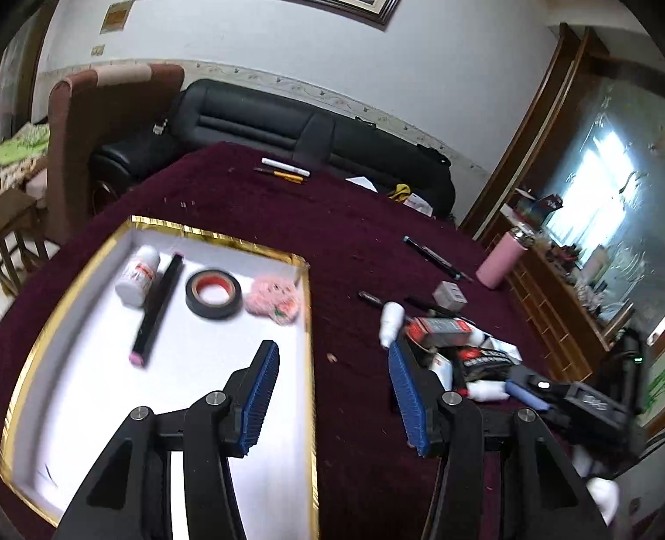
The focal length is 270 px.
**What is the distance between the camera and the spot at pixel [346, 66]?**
That's 127.8 cm.

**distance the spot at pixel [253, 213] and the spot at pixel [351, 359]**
~27.9 cm

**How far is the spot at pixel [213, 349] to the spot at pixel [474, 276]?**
About 59.2 cm.

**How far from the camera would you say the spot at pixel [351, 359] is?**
It's 27.6 cm away.

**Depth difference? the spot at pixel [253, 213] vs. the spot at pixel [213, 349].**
by 19.8 cm

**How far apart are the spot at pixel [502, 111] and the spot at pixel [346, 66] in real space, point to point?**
It comes to 111.9 cm.

